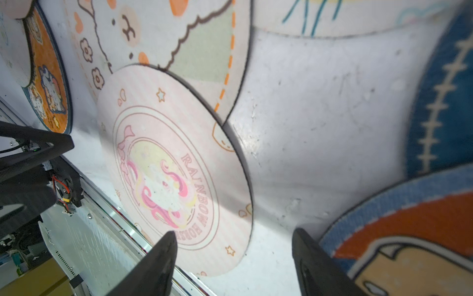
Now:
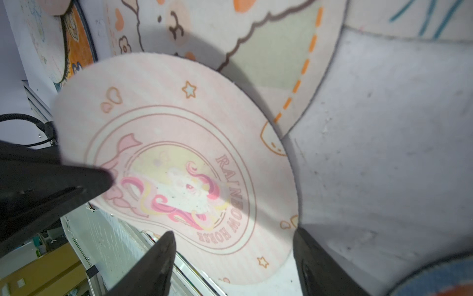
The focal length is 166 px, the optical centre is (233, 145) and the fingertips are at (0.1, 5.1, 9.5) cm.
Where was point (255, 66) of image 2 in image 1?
[194, 63]
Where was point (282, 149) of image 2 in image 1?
[230, 144]
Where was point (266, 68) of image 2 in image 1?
[202, 65]
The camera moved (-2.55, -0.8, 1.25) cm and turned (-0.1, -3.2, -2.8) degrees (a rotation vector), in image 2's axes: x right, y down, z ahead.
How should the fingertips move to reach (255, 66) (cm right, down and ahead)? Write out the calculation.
Same point in image 1: (194, 63)
Lens distortion: small
With the camera's turn undone = (194, 63) rotated by (0.1, 3.2, 2.8) degrees = (208, 62)
Shift in x = 208 − 255 = -47 px
Pixels from centre = 208 − 233 = -25 px
Depth = (focal length × move right − pixels from centre × move ahead) / shift = (166 × (-2.55) − (-25) × 1.25) / (-47) = (-423.3 − (-31.25)) / (-47) = -392.05 / (-47) = 8.3 cm
Right of the camera ≈ 1.1 cm
Down from the camera ≈ -3.7 cm
Offset = (right, down, depth) − fingertips = (1.1, -3.7, 8.3) − (0.1, 5.1, 9.5) = (1.0, -8.8, -1.2) cm
Between the fingers? no
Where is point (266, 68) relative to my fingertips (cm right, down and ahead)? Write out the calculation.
Same point in image 1: (202, 65)
Lens distortion: small
With the camera's turn undone = (202, 65) rotated by (0.1, 3.2, 2.8) degrees = (215, 64)
Shift in x = 215 − 266 = -51 px
Pixels from centre = 215 − 233 = -18 px
Depth = (focal length × move right − pixels from centre × move ahead) / shift = (166 × (-2.55) − (-18) × 1.25) / (-51) = (-423.3 − (-22.5)) / (-51) = -400.8 / (-51) = 7.9 cm
Right of the camera ≈ 1.5 cm
Down from the camera ≈ -3.4 cm
Offset = (right, down, depth) − fingertips = (1.5, -3.4, 7.9) − (0.1, 5.1, 9.5) = (1.4, -8.5, -1.6) cm
Between the fingers? no
